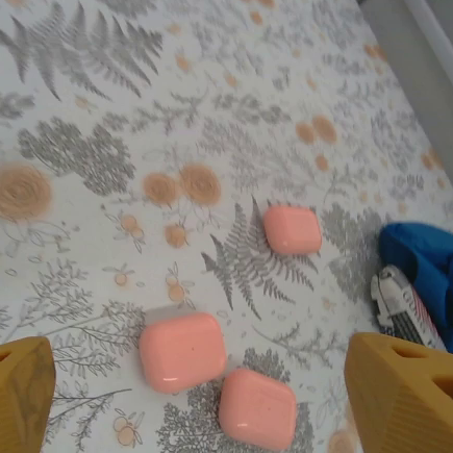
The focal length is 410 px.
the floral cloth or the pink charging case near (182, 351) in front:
the pink charging case
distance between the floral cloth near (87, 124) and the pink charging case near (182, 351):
18 cm
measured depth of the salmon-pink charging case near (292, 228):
36 cm
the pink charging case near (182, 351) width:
6 cm
